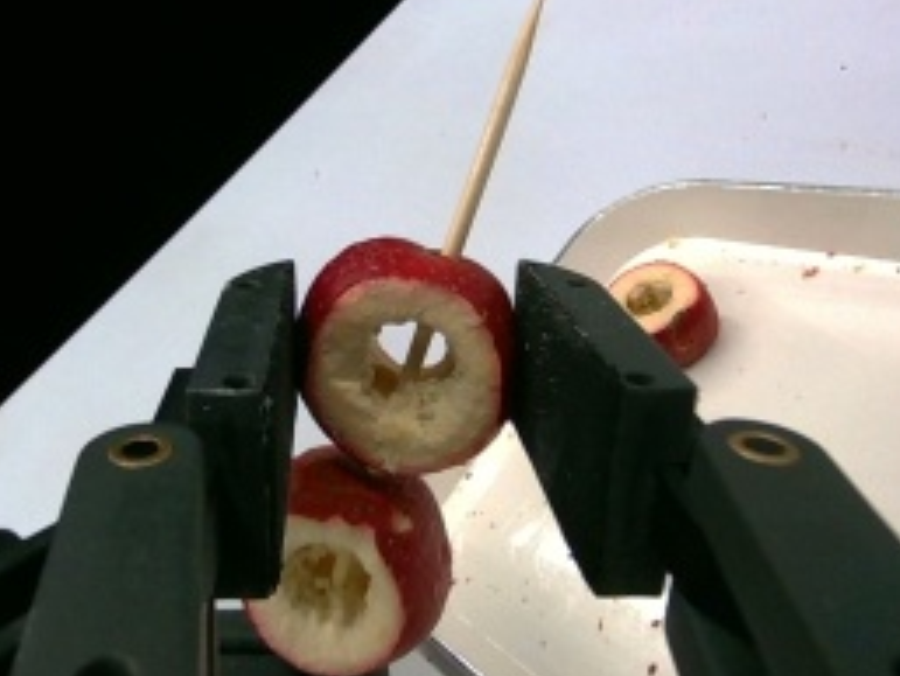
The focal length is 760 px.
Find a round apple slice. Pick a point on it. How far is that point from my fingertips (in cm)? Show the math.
Where the fingertips would meet: pixel (402, 320), depth ≈ 11.2 cm
Round apple slice: pixel (411, 418), depth ≈ 8.1 cm
Forward = object depth - fingertip depth = 8.1 - 11.2 = -3.1 cm
Right of the fingertips ≈ -0.1 cm
Down from the fingertips ≈ 0.9 cm
Straight-line distance = √(forward² + right² + down²) = √((-3.1)² + (-0.1)² + 0.9²) = 3.2 cm
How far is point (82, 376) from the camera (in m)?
0.442
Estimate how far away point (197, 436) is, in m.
0.070
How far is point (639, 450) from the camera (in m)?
0.071
